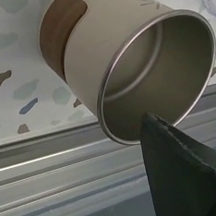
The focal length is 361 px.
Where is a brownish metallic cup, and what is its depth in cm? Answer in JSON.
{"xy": [131, 66], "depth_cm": 24.3}
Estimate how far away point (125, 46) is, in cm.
16.2
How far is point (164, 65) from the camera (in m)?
0.231
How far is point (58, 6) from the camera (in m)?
0.216
